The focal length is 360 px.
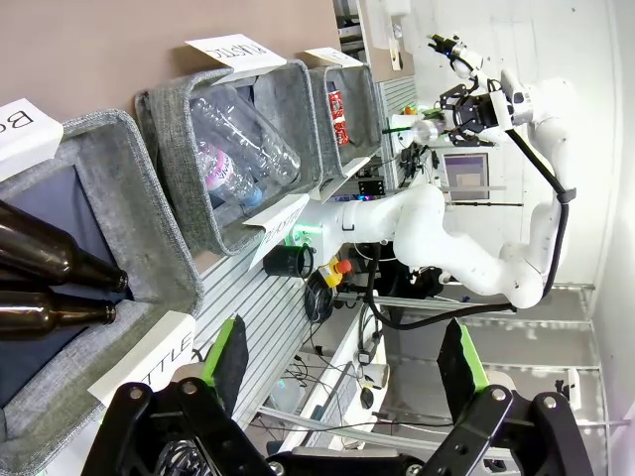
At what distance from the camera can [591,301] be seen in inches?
122.26

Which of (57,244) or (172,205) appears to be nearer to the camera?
(57,244)

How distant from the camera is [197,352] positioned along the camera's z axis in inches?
26.53

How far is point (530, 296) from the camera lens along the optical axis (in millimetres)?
741

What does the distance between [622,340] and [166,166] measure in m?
3.63

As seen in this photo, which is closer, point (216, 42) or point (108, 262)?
point (108, 262)

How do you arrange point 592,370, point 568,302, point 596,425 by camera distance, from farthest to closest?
point 568,302 → point 592,370 → point 596,425

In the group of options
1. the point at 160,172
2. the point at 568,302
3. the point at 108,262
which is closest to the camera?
the point at 108,262

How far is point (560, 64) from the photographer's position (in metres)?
2.34

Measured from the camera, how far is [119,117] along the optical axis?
27.6 centimetres

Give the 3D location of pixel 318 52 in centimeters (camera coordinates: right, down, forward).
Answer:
(0.3, -41.5, 70.7)

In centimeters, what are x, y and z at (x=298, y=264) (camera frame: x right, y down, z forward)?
(-4.8, 5.1, 87.7)

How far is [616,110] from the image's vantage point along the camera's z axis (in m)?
2.25

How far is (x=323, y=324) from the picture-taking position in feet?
4.01

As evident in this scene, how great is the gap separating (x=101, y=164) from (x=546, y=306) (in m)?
4.17

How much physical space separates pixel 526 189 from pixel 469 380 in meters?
3.52

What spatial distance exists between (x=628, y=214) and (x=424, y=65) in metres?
2.34

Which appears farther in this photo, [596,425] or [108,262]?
[596,425]

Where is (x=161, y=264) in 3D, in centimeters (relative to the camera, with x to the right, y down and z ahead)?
(-16.9, 2.3, 36.5)

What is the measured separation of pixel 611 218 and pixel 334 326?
3.25m

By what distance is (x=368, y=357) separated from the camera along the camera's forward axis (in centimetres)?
123.2

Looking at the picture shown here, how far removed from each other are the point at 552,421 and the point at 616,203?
3.83 metres

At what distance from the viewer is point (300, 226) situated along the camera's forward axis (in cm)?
95.7
